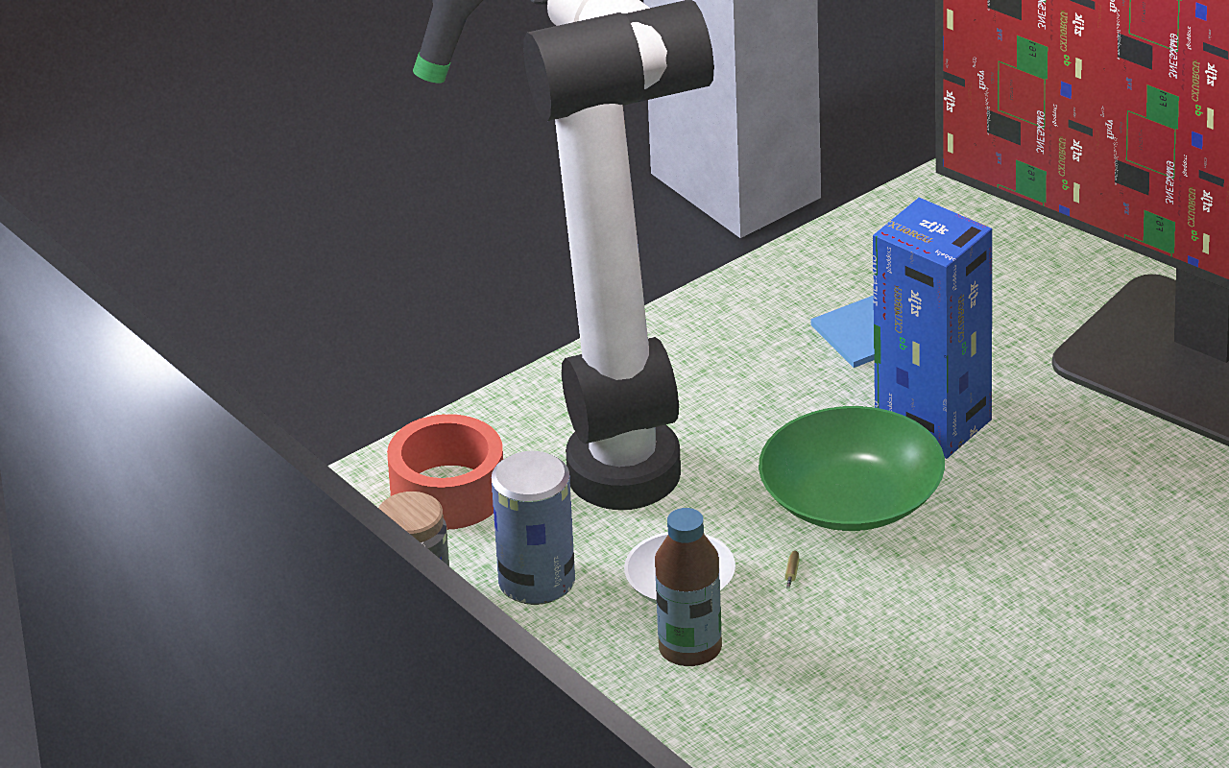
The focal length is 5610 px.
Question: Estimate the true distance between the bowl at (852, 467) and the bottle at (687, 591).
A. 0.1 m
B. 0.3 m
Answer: B

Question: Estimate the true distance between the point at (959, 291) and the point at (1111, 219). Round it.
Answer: 0.2 m

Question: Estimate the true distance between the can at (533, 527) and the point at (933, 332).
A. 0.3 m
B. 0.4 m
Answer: B

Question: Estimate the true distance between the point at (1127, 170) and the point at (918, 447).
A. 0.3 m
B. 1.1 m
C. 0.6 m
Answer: A

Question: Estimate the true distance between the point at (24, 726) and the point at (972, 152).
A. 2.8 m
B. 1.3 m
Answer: B

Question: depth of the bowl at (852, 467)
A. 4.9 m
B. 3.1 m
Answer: A

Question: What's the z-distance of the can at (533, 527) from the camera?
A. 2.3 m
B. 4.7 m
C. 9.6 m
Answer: B

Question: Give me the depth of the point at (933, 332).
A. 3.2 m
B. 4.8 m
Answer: B

